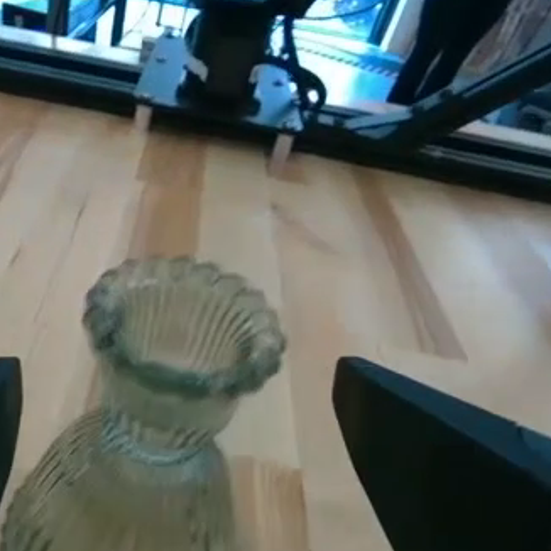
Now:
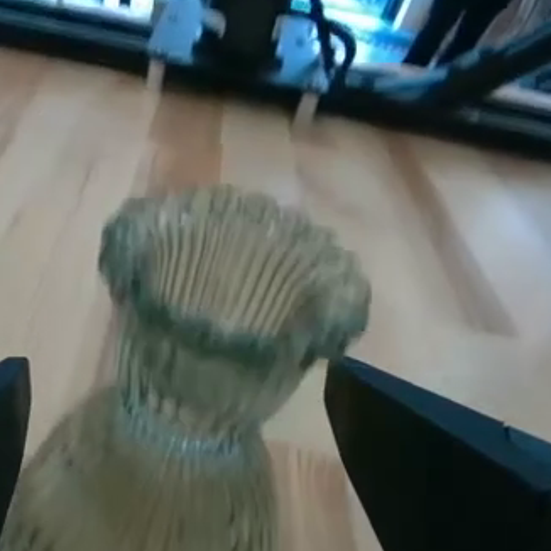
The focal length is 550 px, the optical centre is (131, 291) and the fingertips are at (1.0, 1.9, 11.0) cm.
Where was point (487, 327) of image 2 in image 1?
[439, 351]
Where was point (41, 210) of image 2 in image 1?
[39, 247]
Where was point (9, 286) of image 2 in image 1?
[11, 317]
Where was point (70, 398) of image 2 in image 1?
[66, 415]
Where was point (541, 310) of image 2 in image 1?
[490, 335]
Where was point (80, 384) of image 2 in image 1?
[75, 402]
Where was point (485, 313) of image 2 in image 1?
[438, 339]
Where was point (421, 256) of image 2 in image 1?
[382, 285]
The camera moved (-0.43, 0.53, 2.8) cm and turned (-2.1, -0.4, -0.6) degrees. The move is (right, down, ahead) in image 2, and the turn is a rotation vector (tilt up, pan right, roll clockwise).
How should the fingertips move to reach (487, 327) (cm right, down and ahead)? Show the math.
Same point in image 1: (439, 351)
Lens distortion: small
With the camera's turn undone = (439, 351) rotated by (2.1, 0.4, 0.6) degrees = (442, 334)
Disparity in x = 442 - 487 = -45 px
Pixels from centre = 442 - 131 = 311 px
Depth = (focal length × move right - pixels from centre × move ahead) / disparity = (550 × (-0.43) - 311 × 2.8) / (-45) = (-236.5 - 870.8) / (-45) = -1107.3 / (-45) = 24.6 cm
Right of the camera ≈ 16.1 cm
Down from the camera ≈ 1.6 cm
Offset = (right, down, depth) - fingertips = (16.1, 1.6, 24.6) - (1.0, 1.9, 11.0) = (15.1, -0.3, 13.6) cm
Would the fingertips close on that exact spot? no
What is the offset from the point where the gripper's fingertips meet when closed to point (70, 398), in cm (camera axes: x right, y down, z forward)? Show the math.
Same point in image 1: (66, 415)
Lens distortion: small
With the camera's turn undone = (66, 415) rotated by (2.1, 0.4, 0.6) degrees = (69, 393)
Disparity in y = 393 - 398 = -5 px, too small to triangulate
Depth ≈ 17.9 cm
Right of the camera = (x - centre x) × depth / focal length = (70 - 131) × 17.9 / 550 = -2.0 cm
Down from the camera = (y - centre y) × depth / focal length = (398 - 291) × 17.9 / 550 = 3.5 cm
Offset = (right, down, depth) - fingertips = (-2.0, 3.5, 17.9) - (1.0, 1.9, 11.0) = (-3.0, 1.6, 6.9) cm
Would the fingertips close on that exact spot? no
